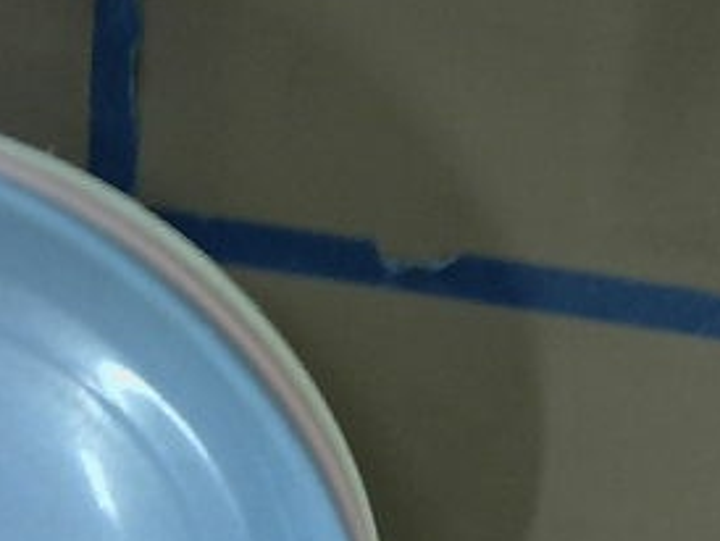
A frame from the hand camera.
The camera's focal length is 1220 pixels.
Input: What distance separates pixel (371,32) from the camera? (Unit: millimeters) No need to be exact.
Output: 230
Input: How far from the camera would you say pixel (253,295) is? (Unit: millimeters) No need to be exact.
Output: 250
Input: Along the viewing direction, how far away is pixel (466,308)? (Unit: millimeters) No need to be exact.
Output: 245
